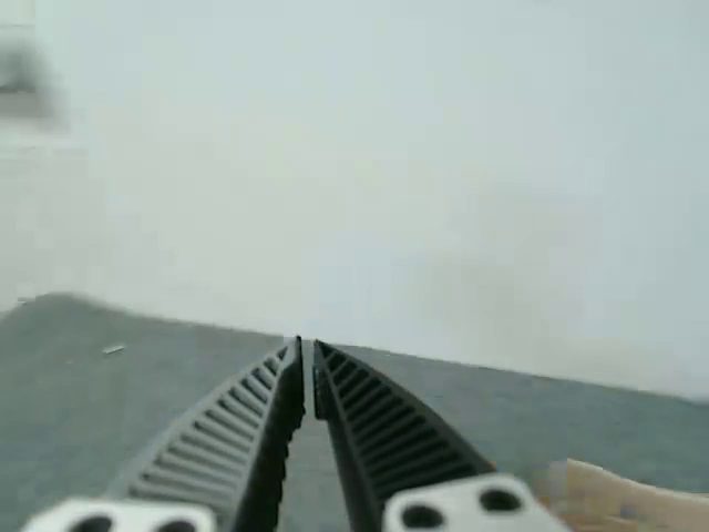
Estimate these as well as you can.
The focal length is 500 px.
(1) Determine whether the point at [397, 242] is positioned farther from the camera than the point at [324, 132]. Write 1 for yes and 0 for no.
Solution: 1
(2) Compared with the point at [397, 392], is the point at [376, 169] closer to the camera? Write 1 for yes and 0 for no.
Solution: 0
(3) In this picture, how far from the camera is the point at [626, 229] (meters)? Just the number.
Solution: 0.443
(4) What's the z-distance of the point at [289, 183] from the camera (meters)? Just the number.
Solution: 0.454
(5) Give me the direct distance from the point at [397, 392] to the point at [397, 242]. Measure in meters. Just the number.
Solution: 0.392
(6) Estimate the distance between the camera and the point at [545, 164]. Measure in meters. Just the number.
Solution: 0.415
